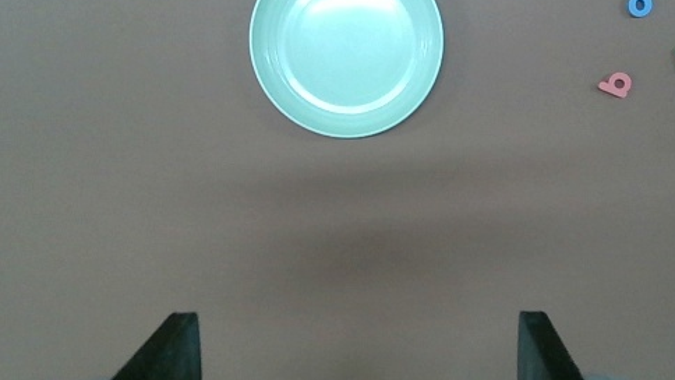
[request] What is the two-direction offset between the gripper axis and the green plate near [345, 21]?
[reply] The offset is 4.3 cm to the left and 12.9 cm up.
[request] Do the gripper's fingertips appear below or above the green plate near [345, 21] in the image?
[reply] In the image, the gripper's fingertips are below the green plate near [345, 21].
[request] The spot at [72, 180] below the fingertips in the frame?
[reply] No.
